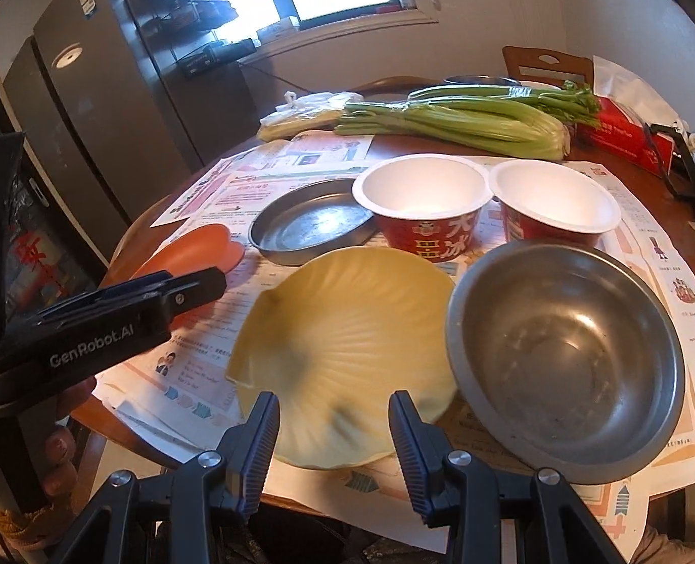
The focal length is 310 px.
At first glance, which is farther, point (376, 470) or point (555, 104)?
point (555, 104)

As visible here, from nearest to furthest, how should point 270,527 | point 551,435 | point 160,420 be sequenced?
point 551,435
point 160,420
point 270,527

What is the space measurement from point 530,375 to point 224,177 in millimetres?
572

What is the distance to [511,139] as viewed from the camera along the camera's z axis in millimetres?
333

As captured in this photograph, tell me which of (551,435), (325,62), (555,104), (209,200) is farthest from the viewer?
(325,62)

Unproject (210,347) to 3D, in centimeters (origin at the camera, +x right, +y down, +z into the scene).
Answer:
(-11.0, 5.1, 22.8)

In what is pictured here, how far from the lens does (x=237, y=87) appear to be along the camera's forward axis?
1.167 meters

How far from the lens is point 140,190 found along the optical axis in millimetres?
996

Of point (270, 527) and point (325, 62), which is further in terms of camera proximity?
point (325, 62)

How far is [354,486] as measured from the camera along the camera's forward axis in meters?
0.133

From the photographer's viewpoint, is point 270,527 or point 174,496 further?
point 270,527

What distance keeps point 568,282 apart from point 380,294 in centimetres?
12.8

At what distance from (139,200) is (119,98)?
45.4cm

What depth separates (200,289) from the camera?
0.485 feet

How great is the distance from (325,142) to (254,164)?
5.27 inches

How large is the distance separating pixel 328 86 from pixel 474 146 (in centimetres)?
118.5

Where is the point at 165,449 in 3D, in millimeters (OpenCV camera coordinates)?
(-128, 114, 166)

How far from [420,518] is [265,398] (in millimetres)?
96

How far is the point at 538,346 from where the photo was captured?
0.535ft

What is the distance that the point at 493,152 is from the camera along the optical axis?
0.366 m

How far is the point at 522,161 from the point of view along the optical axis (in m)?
0.223

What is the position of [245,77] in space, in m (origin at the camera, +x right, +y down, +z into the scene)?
(-0.479, -1.025, 1.225)

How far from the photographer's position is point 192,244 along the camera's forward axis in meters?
0.328
